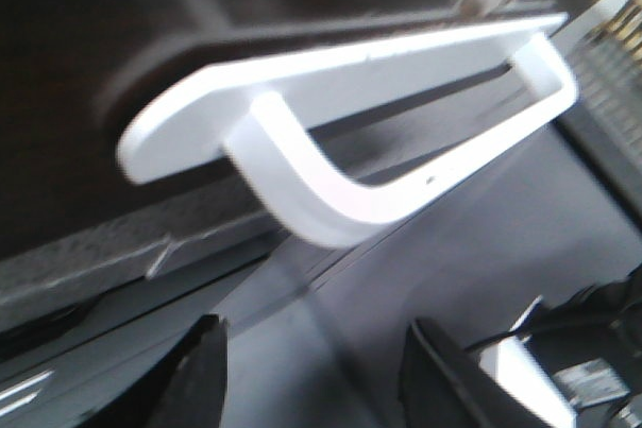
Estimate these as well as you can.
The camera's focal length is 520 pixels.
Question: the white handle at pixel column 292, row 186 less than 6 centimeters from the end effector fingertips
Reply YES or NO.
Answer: YES

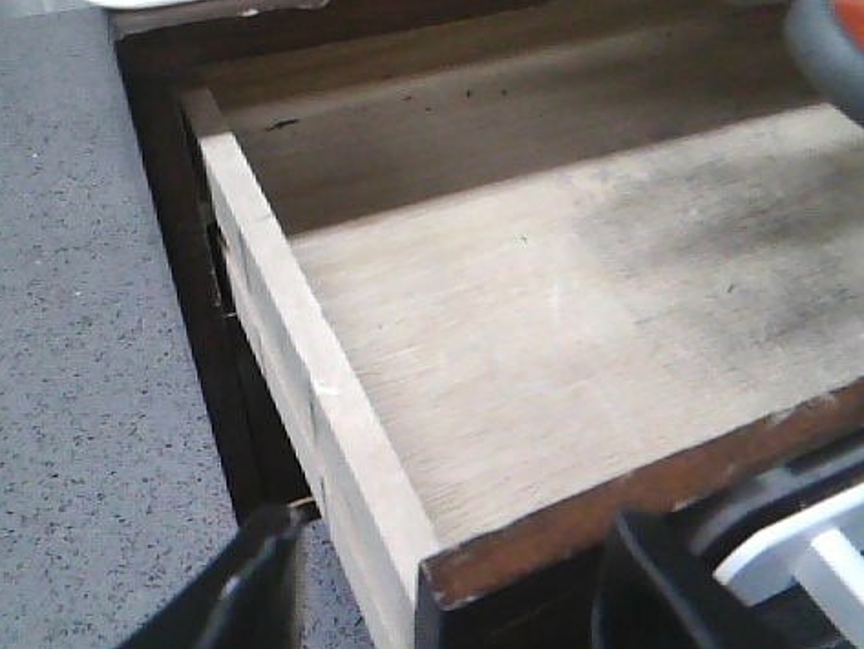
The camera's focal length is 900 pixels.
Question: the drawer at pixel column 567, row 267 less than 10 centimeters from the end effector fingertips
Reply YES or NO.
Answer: NO

